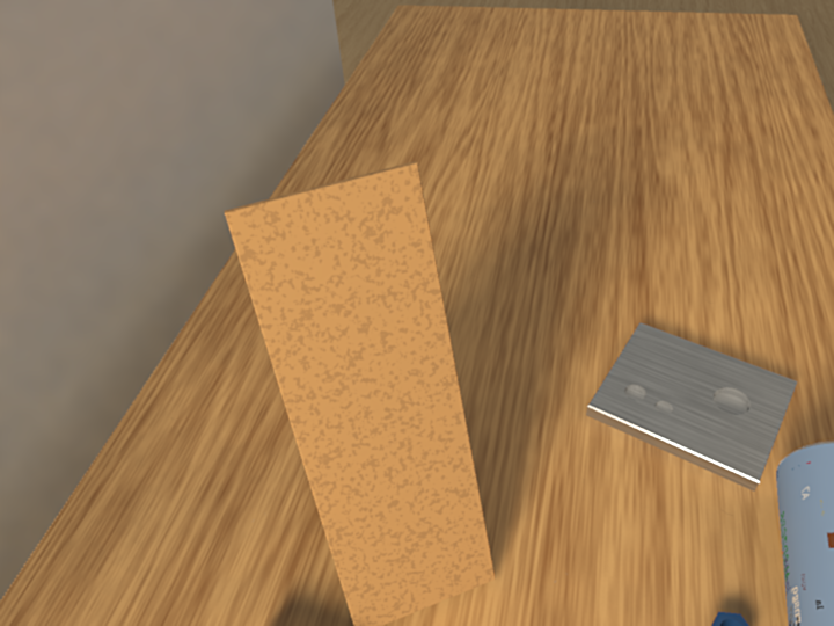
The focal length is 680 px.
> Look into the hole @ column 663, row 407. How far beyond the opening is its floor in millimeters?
3
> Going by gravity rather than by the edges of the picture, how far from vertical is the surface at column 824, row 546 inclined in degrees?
46
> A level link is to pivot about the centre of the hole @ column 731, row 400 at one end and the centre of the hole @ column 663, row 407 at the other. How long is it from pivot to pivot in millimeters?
47
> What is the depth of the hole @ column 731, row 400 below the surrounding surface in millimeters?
6
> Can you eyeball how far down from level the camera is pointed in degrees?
44
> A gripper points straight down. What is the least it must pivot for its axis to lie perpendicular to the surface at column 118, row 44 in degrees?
90
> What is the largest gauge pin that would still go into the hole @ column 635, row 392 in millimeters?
15
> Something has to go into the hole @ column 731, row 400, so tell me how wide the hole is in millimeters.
24
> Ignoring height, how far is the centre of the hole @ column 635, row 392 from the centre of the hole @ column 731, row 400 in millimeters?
63
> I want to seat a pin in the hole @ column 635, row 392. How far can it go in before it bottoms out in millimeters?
5
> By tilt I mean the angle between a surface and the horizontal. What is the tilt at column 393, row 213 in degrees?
69
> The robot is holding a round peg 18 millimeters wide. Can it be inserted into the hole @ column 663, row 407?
No.
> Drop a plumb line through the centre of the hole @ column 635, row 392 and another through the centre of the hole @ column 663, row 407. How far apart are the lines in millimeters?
21
